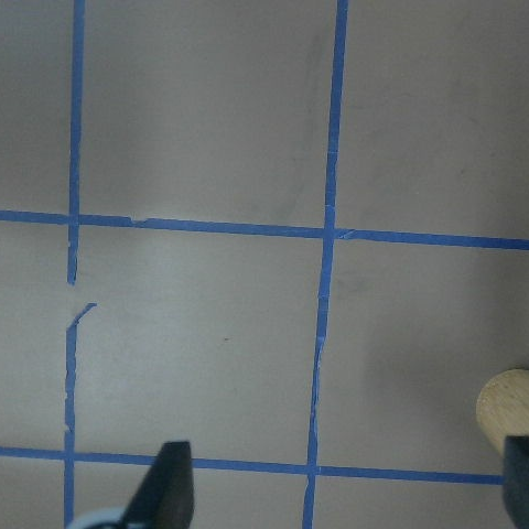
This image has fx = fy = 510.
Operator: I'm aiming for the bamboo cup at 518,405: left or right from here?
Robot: I'd say right.
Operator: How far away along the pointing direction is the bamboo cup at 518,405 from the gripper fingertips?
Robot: 27.4 cm along the approach axis.
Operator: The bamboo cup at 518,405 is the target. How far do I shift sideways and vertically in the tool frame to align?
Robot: You'd move 17.0 cm to the right and 9.4 cm down.
